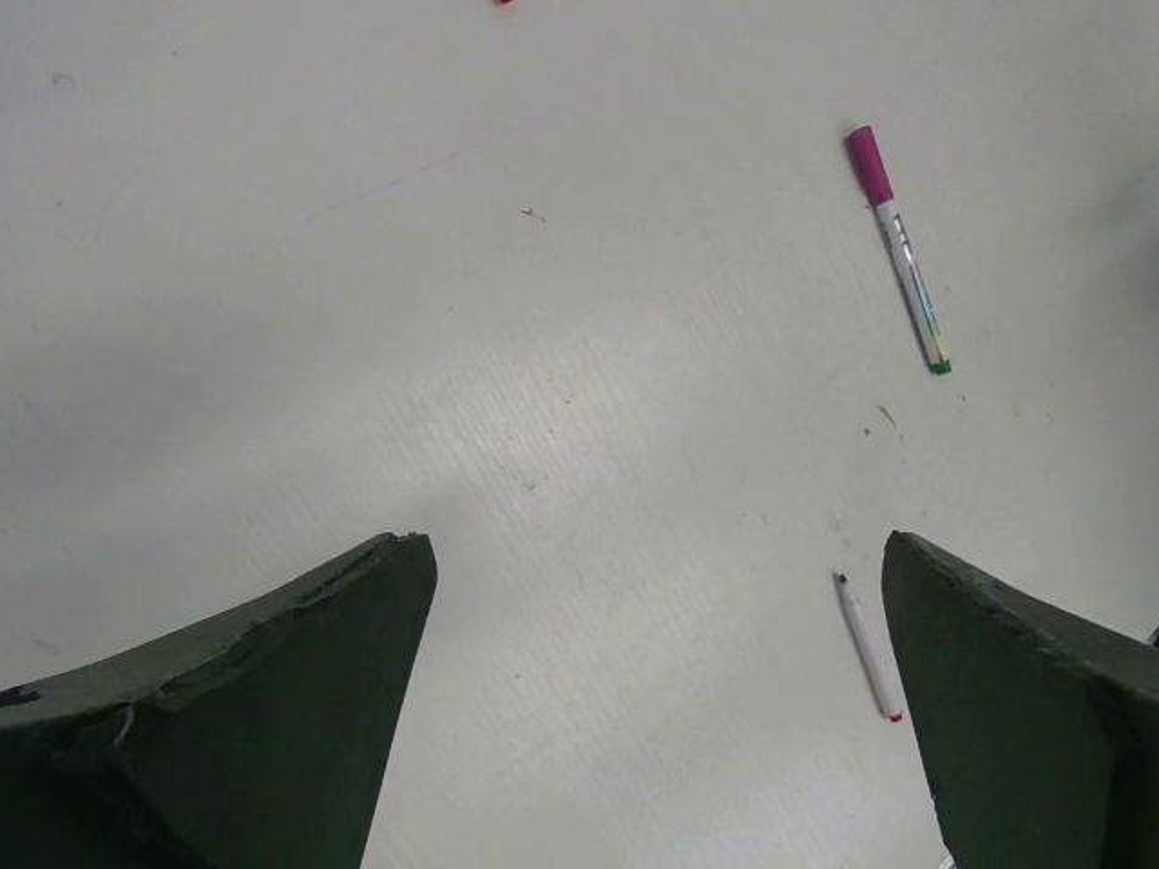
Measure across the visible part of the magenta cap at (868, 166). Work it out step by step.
True size ≈ 4.1 cm
Edge pixels: (856, 128), (881, 204)
Size in the image = √((881 − 856)² + (204 − 128)²) = 80 px
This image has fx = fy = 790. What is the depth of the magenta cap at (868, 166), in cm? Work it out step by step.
Distance from the camera = focal length × true size / size in the image = 790 × 4.1 / 80 = 40.5 cm
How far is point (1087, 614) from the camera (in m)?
0.486
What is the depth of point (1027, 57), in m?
0.471
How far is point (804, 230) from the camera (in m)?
0.405
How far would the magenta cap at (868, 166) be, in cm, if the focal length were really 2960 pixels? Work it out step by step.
Distance from the camera = focal length × true size / size in the image = 2960 × 4.1 / 80 = 151.7 cm
